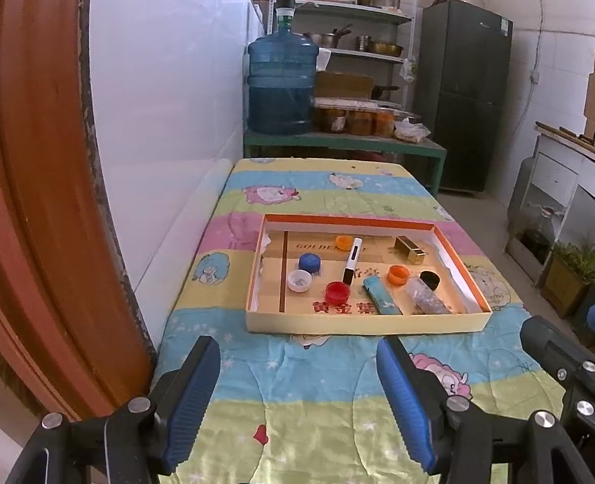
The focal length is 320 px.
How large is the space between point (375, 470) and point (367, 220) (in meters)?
0.389

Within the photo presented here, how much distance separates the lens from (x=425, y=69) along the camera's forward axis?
189.9cm

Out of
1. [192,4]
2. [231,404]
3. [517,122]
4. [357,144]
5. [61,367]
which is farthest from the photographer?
[517,122]

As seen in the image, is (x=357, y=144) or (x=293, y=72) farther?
(x=357, y=144)

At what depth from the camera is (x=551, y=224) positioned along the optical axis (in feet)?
4.121

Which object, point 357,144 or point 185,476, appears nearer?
point 185,476

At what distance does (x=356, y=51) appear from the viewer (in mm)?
1878

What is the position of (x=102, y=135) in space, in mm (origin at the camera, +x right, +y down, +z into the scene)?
(-151, -85, 202)

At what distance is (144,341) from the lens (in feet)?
0.936

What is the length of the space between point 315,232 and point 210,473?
0.398 metres

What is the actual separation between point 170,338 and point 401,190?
0.621 metres

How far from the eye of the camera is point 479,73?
67.61 inches

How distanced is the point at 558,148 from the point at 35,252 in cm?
170.7

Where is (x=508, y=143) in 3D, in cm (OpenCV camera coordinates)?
(163.8, -79.2, 197.8)

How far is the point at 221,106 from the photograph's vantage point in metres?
0.660

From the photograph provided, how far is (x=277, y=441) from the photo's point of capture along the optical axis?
9.10 inches

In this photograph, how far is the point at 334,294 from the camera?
0.392 meters

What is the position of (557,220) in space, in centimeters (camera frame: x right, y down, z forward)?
(133.0, -13.1, 121.1)

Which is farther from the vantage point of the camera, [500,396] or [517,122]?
[517,122]

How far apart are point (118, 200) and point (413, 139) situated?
118.6cm

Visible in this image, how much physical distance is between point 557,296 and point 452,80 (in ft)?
4.979

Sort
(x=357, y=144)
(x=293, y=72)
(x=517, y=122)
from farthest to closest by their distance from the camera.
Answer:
1. (x=517, y=122)
2. (x=357, y=144)
3. (x=293, y=72)

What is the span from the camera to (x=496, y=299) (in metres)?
0.401
